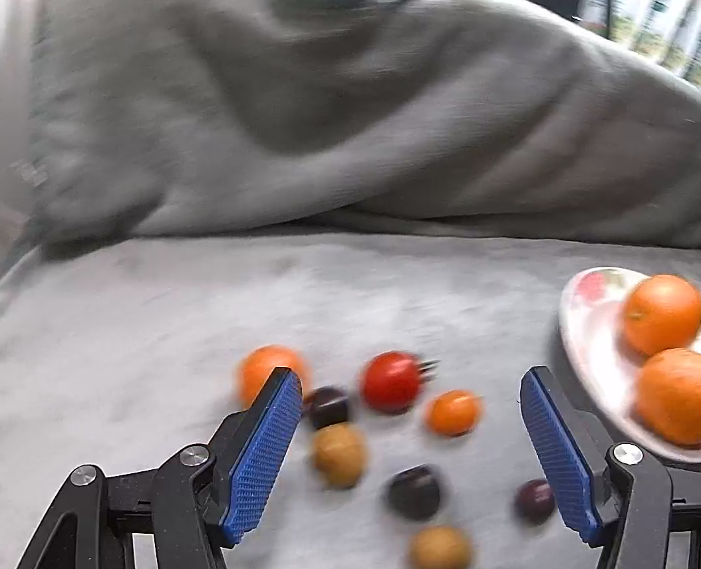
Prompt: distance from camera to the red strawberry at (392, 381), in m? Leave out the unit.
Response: 0.204

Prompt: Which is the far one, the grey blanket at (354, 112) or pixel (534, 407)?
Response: grey blanket at (354, 112)

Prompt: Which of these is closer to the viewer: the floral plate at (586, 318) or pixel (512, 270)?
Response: floral plate at (586, 318)

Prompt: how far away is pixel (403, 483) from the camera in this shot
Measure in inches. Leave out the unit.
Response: 6.7

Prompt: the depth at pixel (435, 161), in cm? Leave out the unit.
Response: 28.0

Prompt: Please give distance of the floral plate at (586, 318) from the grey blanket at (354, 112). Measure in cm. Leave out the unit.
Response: 22.2

